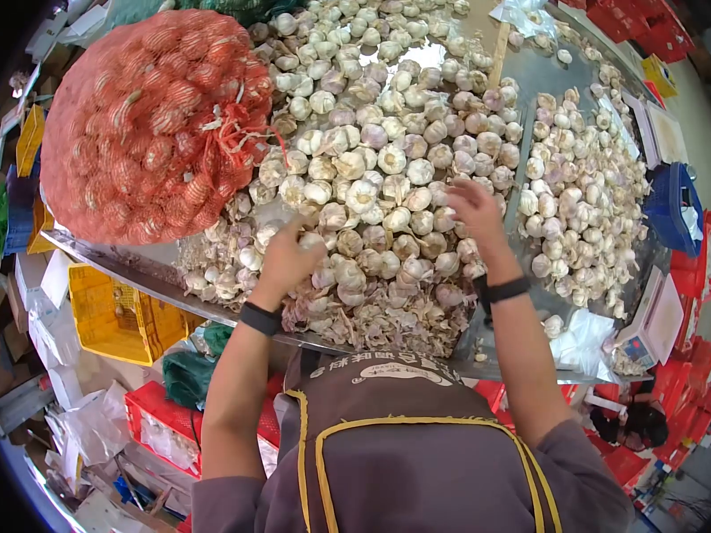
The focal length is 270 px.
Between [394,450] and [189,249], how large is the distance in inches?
22.02

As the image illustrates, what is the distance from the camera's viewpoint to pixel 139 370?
4.932 ft

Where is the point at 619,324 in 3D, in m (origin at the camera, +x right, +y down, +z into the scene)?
(0.882, 0.198, 0.577)

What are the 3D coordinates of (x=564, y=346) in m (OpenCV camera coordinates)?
(0.564, 0.222, 0.559)

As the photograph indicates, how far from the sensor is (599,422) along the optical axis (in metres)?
1.230

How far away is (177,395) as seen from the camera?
135.8 cm

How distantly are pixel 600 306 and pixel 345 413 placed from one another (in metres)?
0.878

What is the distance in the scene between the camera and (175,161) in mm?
311

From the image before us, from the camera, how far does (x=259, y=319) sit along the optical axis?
0.346 meters

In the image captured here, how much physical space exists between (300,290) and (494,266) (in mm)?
342

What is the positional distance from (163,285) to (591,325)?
1.138 m

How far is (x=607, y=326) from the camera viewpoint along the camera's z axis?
1.858ft

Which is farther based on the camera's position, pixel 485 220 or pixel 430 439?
pixel 485 220

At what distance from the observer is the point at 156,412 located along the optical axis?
4.577 feet

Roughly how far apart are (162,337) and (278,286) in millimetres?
917

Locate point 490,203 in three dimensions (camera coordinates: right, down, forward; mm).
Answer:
(203, -97, 370)

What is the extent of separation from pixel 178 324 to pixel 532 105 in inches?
59.80

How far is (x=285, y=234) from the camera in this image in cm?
39.8

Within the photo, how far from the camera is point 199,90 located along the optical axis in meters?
0.278
